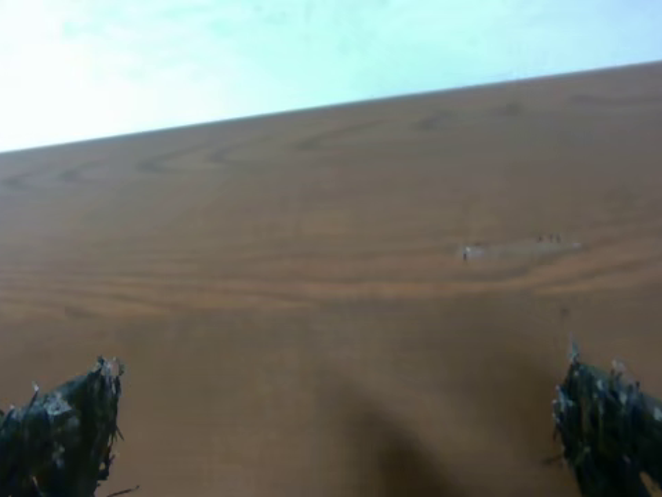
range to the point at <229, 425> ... 248 millimetres
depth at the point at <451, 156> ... 431 millimetres
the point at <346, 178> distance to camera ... 432 millimetres
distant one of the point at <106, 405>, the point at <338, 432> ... the point at <338, 432>
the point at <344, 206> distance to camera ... 396 millimetres
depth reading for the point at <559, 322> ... 265 millimetres
